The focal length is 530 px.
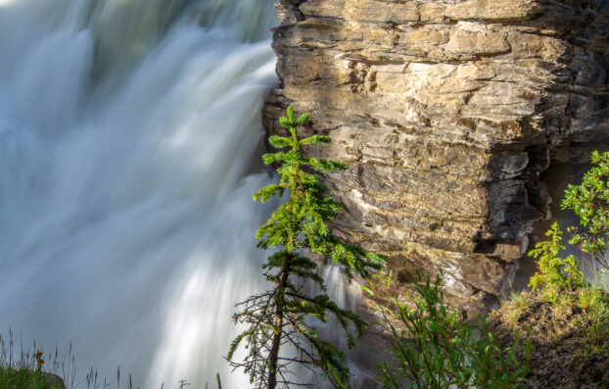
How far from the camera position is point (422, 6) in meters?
5.58

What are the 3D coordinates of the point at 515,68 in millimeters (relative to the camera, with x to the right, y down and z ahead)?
(2103, -1272, 5283)

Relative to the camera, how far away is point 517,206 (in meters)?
5.85

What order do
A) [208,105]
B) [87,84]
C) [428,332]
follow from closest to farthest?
[428,332] < [208,105] < [87,84]

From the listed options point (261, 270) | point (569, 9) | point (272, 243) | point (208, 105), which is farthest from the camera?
point (208, 105)

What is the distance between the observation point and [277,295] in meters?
2.79

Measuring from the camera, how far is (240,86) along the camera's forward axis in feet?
26.6

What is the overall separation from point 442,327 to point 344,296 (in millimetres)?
4186

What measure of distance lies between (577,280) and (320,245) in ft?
10.8

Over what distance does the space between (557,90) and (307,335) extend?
3920 millimetres

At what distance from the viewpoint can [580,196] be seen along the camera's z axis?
4962mm

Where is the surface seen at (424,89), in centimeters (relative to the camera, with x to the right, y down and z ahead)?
(129, -114, 568)

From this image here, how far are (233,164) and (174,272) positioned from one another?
5.95 ft

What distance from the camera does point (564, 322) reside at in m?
4.62

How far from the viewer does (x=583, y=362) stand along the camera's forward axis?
4149mm

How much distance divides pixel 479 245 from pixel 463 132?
1242 millimetres

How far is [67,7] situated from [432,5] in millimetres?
8780

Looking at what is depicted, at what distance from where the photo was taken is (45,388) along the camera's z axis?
329 centimetres

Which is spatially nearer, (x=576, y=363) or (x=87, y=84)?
(x=576, y=363)

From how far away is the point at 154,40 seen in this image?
1011cm

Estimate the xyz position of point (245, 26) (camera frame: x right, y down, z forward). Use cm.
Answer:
(-114, -320, 980)

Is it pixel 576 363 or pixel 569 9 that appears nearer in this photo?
pixel 576 363

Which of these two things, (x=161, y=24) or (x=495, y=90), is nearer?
(x=495, y=90)
